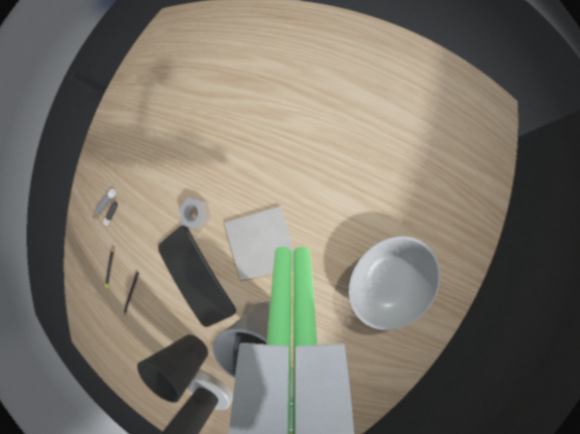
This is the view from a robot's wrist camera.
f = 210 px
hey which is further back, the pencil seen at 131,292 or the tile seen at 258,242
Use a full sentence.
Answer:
Of the pair the pencil seen at 131,292 and the tile seen at 258,242, the one farther out is the pencil.
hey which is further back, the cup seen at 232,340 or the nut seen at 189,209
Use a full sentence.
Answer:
Of the pair the cup seen at 232,340 and the nut seen at 189,209, the one farther out is the nut.
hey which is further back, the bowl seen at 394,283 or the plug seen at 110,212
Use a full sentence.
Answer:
Of the pair the bowl seen at 394,283 and the plug seen at 110,212, the one farther out is the plug.
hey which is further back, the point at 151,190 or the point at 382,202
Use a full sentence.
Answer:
Of the pair the point at 151,190 and the point at 382,202, the one farther out is the point at 151,190.
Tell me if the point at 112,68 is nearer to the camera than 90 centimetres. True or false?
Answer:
False.
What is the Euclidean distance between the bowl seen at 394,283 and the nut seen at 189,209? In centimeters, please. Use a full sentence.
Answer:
The segment joining the bowl seen at 394,283 and the nut seen at 189,209 has a length of 29.8 centimetres.
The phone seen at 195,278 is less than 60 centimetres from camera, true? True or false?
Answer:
True.
